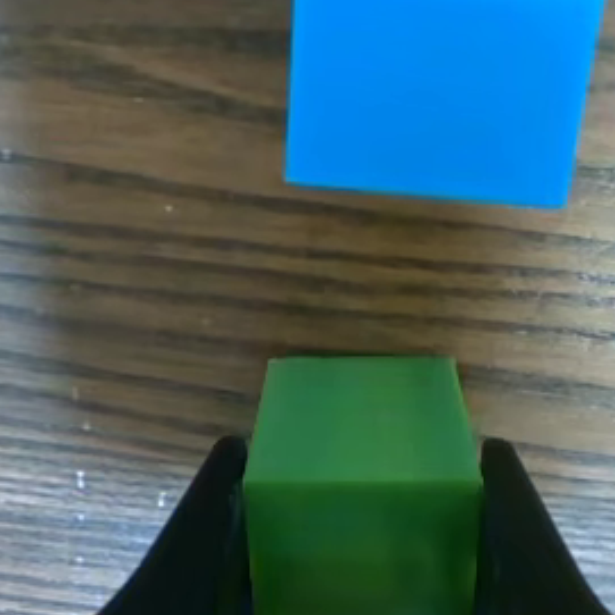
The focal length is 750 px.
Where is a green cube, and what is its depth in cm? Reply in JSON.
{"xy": [361, 484], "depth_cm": 7.9}
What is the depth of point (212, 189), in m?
0.096
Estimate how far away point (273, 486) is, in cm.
7.9
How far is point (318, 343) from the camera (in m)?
0.103
